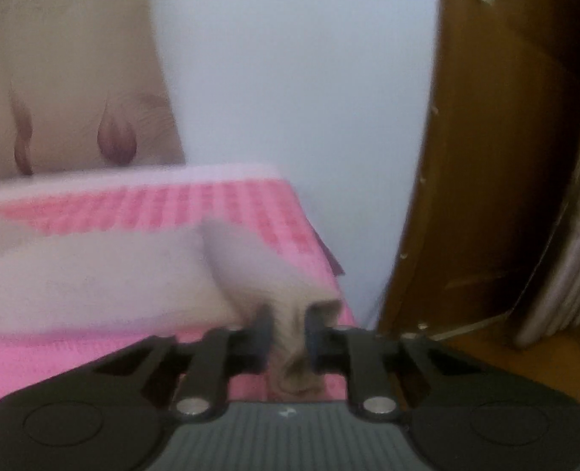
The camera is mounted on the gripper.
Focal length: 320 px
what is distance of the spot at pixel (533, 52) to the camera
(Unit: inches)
About 16.6 in
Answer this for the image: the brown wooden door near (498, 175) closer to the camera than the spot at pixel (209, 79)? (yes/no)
No
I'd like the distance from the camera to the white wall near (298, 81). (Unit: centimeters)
About 41.2 cm
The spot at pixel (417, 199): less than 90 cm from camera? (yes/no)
Yes
